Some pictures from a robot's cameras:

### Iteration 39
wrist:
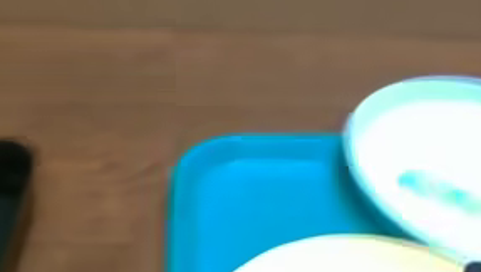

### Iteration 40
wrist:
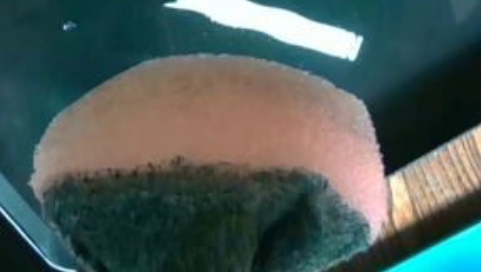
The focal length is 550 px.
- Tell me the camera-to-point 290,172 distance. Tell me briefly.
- About 7.6 cm.
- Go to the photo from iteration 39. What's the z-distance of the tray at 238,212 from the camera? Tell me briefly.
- Close to 35.8 cm.
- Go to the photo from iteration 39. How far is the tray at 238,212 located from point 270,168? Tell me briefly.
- Just about 5.1 cm.
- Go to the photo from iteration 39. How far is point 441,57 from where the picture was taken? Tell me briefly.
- It's roughly 56.9 cm from the lens.
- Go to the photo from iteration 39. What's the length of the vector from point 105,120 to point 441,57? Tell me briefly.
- It's about 34.7 cm.
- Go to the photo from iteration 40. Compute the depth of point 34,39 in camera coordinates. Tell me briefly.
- Close to 21.5 cm.
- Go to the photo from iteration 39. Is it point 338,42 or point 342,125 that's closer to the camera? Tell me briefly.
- Point 342,125 is closer to the camera.
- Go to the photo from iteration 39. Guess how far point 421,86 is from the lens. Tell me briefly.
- It's roughly 43.1 cm from the lens.
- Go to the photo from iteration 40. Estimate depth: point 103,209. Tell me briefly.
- About 7.5 cm.
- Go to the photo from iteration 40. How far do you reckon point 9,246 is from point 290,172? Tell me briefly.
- Around 20.7 cm, point to point.
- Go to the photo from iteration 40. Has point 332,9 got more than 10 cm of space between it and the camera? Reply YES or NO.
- YES.
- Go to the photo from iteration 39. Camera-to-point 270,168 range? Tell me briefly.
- 39.6 cm, roughly.
